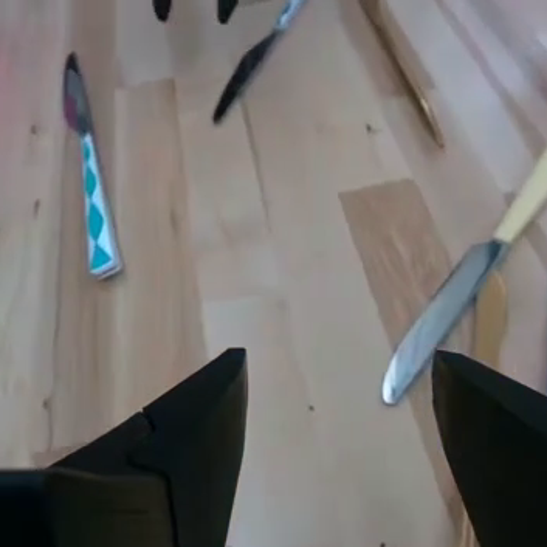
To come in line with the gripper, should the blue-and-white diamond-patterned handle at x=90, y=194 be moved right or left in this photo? right
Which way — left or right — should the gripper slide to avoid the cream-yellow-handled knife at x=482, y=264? left
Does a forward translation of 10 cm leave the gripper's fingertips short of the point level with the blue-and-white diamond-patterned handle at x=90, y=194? yes
